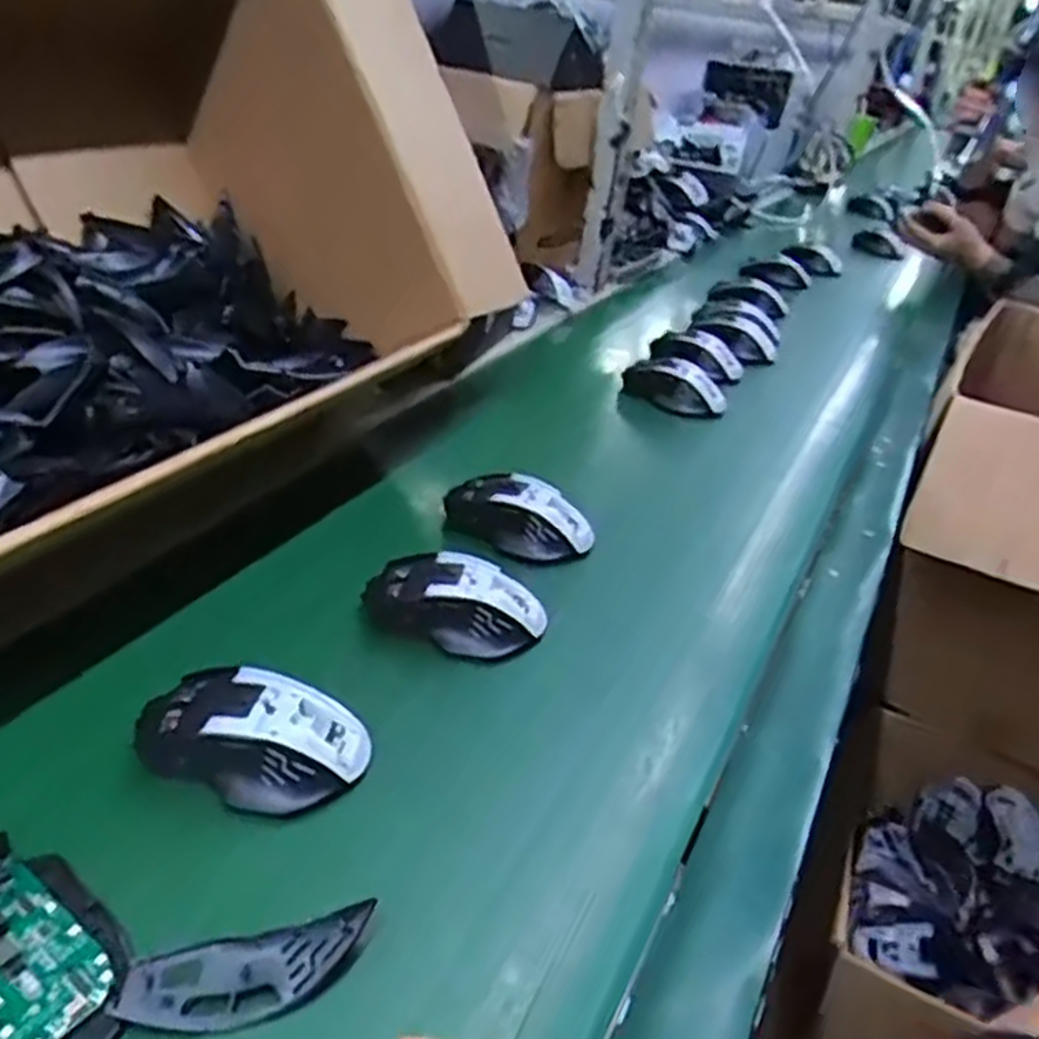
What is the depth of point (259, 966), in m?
0.346
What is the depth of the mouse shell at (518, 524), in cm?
66.3
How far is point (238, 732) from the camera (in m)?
0.427
